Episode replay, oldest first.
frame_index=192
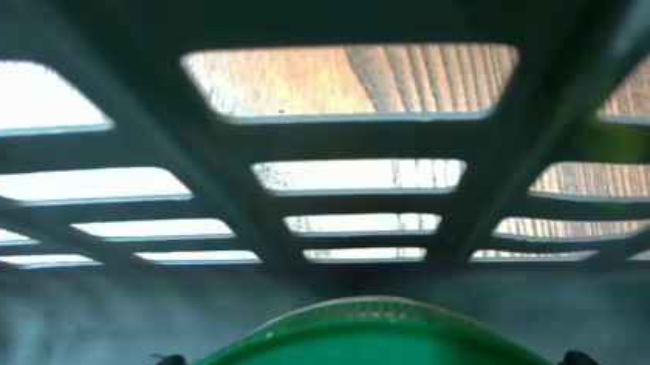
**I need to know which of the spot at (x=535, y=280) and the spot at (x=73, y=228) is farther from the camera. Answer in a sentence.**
The spot at (x=535, y=280) is the more distant one.

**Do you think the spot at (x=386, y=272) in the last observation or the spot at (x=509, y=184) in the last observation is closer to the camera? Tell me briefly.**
Going with the spot at (x=509, y=184) in the last observation.

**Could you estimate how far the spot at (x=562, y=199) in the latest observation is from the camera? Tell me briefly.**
About 7.0 centimetres from the camera.

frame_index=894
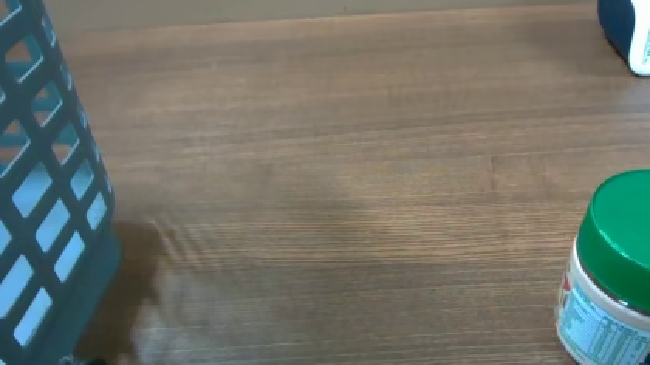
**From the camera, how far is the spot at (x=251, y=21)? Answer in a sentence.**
The spot at (x=251, y=21) sits about 61.8 centimetres away.

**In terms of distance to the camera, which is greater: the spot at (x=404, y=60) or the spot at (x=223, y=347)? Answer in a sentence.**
The spot at (x=404, y=60) is further.

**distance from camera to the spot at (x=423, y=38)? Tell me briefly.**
Around 53.0 centimetres.

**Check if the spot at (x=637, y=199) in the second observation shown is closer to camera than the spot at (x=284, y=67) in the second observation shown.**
yep

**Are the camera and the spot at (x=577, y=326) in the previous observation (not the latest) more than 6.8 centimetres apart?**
yep

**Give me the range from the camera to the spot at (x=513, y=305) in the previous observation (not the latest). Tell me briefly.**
Estimated at 12.4 centimetres.

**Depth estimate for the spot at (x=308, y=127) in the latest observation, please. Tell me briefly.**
About 42.8 centimetres from the camera.

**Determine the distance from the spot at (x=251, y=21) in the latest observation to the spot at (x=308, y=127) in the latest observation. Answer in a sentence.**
They're about 25.1 centimetres apart.

